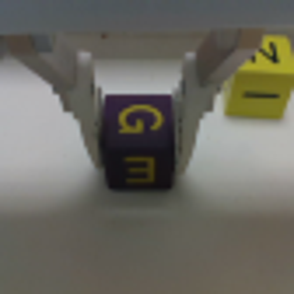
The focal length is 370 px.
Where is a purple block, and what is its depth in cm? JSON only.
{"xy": [145, 145], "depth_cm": 17.1}
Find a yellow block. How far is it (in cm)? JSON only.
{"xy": [260, 85], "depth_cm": 20.7}
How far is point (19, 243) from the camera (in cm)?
17.1
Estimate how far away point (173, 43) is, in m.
0.271
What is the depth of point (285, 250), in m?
0.169
